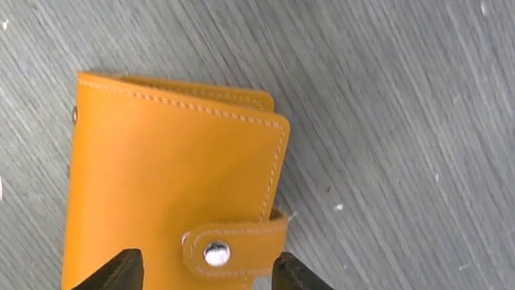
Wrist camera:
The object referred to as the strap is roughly 3.8 cm long.
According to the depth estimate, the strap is 17.2 cm from the camera.
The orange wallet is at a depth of 16.5 cm.
